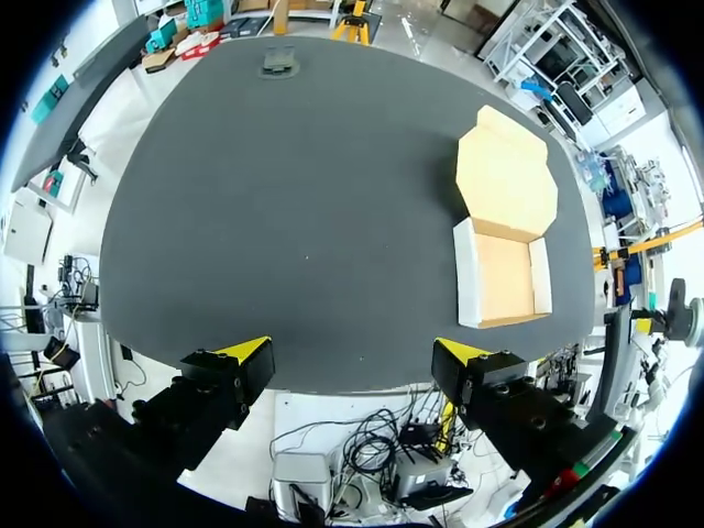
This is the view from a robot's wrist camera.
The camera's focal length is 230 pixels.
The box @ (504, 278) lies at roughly 32.1 cm from the camera.
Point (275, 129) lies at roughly 29.4 cm from the camera.
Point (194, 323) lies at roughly 22.4 cm from the camera.
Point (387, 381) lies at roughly 26.0 cm from the camera.
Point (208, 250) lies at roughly 24.5 cm from the camera.
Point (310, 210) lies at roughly 28.1 cm from the camera.
